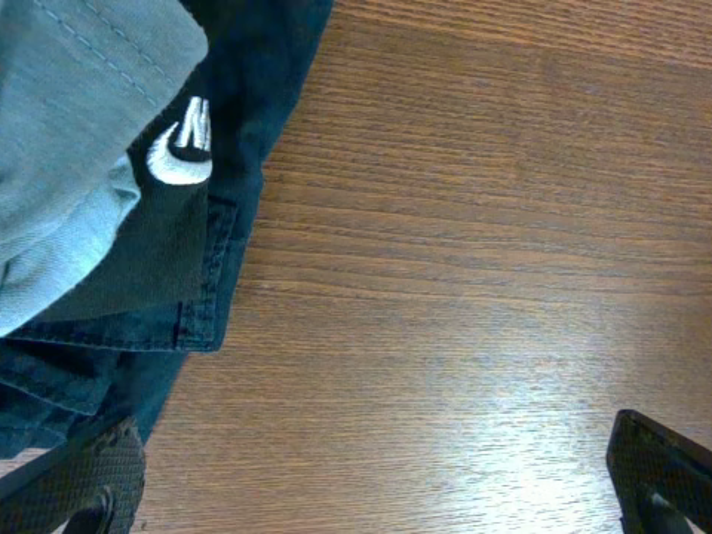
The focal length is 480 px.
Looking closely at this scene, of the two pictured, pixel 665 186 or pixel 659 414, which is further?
pixel 659 414

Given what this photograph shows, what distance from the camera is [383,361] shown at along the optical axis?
204 mm

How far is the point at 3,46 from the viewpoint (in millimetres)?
87

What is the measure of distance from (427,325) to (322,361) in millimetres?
46

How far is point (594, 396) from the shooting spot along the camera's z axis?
8.81 inches

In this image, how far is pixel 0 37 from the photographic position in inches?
3.40

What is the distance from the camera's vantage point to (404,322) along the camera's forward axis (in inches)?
7.93

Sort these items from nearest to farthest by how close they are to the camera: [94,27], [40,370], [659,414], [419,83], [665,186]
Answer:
[94,27] → [40,370] → [419,83] → [665,186] → [659,414]

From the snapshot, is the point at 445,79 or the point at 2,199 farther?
the point at 445,79

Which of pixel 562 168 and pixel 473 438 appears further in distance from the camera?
pixel 473 438

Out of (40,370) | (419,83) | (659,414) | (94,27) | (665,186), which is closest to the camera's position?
(94,27)

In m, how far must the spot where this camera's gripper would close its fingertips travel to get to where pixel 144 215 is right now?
0.086

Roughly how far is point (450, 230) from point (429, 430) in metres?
0.090

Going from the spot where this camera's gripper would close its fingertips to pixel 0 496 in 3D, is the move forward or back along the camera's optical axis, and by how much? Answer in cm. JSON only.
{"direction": "back", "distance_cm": 3.0}

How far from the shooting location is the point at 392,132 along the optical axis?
0.184 metres

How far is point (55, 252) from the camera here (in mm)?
114

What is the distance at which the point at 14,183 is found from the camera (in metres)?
0.098

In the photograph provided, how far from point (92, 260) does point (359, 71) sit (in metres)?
0.112

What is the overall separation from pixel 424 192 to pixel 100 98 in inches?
4.83

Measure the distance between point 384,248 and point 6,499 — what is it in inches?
5.76

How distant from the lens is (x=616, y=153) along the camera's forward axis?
20.0 centimetres

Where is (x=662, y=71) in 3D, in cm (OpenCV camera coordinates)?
(12.9, -8.2, 19.5)

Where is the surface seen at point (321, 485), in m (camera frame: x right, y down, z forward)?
(-0.015, 0.096, 0.211)

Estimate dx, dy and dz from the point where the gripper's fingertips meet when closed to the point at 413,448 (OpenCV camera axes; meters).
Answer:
(0.022, 0.048, 0.119)

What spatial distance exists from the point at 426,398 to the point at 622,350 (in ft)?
0.319

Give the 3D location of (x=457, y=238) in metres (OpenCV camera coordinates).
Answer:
(0.042, -0.012, 0.197)

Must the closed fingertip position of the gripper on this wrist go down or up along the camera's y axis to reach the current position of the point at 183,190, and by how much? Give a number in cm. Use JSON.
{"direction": "up", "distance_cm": 5.5}
